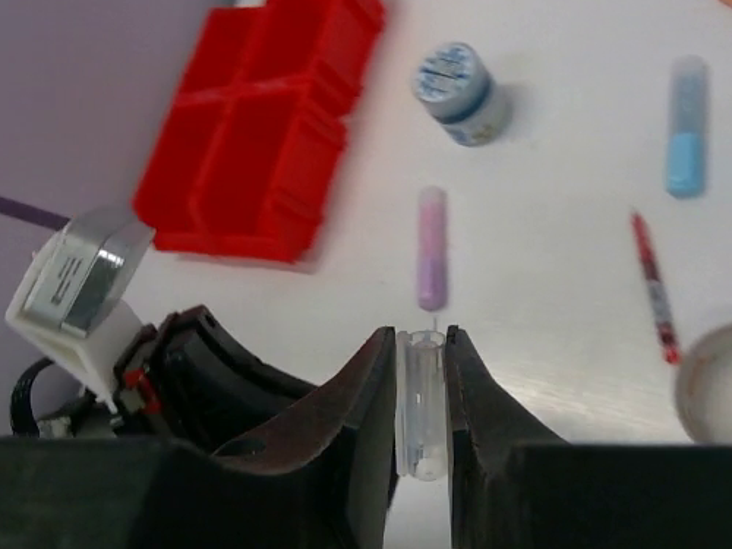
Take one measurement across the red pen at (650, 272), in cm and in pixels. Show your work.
Physical size ≈ 11.7 cm
Edges: (636, 213), (674, 364)
Apparent size = sqrt((674 - 636)^2 + (364 - 213)^2) = 156 px
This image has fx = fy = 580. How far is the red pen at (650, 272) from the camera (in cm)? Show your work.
Depth = focal length * physical size / apparent size = 580 * 11.7 / 156 = 43.5 cm
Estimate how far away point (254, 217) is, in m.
0.654
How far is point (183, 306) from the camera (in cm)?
67.5
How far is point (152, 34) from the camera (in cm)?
81.9
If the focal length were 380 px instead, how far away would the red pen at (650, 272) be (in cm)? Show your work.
Depth = focal length * physical size / apparent size = 380 * 11.7 / 156 = 28.5 cm
